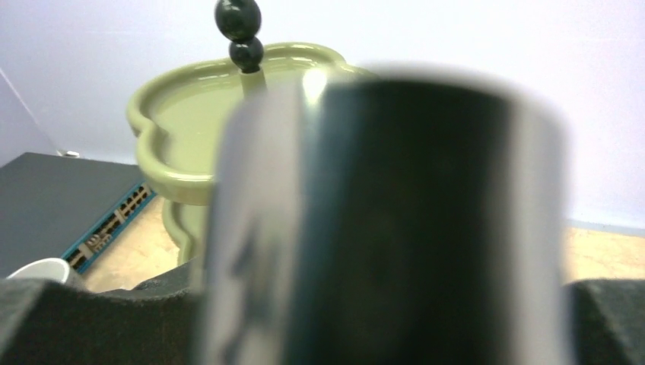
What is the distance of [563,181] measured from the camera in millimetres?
455

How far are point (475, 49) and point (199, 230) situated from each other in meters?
0.362

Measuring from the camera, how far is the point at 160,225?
509mm

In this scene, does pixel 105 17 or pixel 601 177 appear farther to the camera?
pixel 105 17

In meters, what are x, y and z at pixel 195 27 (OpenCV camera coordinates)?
(-0.187, -0.224, 0.457)

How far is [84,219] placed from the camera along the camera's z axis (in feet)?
1.532

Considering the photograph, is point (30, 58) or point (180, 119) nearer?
point (180, 119)

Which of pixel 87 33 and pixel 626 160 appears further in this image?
pixel 87 33

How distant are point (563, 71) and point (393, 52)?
19.4 centimetres

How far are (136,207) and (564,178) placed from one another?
64.0 cm

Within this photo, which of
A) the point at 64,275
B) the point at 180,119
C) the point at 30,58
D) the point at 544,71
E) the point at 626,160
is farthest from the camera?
the point at 30,58

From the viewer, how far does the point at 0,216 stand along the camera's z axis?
48.0 cm

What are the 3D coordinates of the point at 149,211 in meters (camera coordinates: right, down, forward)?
(-0.291, 0.038, 0.533)

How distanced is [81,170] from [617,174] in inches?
31.97

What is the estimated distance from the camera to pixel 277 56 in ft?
1.043

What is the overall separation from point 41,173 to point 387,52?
601 millimetres

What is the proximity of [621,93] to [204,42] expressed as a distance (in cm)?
52.8

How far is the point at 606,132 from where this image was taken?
40.1 centimetres

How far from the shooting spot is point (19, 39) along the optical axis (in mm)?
553

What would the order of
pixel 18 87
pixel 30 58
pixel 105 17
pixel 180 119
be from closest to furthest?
pixel 180 119 < pixel 105 17 < pixel 30 58 < pixel 18 87

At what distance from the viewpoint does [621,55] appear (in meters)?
0.350

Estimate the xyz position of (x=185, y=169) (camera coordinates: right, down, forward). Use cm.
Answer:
(-8.6, -1.1, 19.8)

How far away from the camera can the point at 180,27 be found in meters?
0.463
